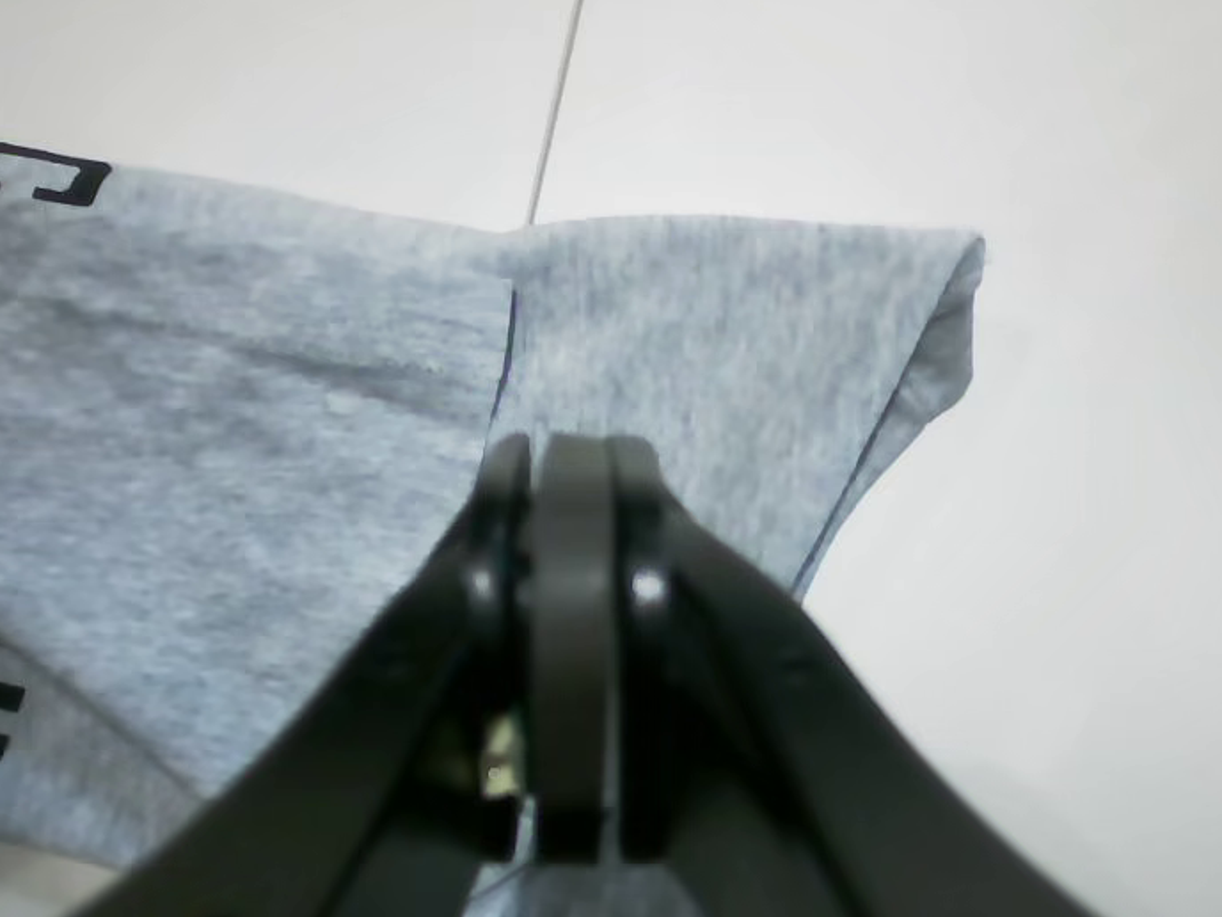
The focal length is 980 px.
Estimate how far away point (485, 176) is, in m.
0.23
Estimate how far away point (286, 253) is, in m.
0.20
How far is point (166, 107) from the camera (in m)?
0.24
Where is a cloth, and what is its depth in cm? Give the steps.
Pixel: (77, 404)
Edges: (88, 857), (216, 181)
Size in the image = √((216 − 88)² + (857 − 181)²) = 688 px
Actual size ≈ 15.6 cm
Distance from the camera = focal length × actual size ÷ size in the image = 980 × 15.6 ÷ 688 = 22.2 cm
